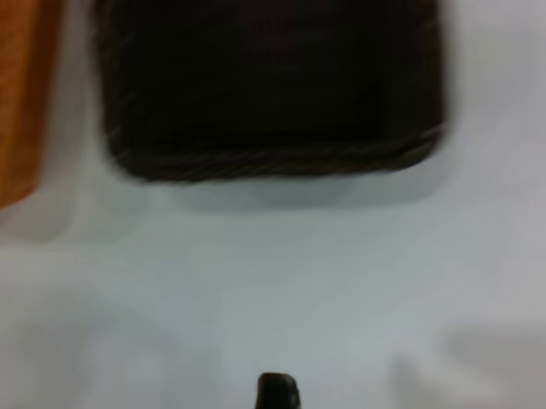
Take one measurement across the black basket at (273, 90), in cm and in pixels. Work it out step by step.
Actual size ≈ 21.0 cm
Opposite edges: (101, 91), (442, 91)
Size in the image = 442 - 101 = 341 px
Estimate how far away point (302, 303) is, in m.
0.421
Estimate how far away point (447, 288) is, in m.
0.396
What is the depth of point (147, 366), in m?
0.449
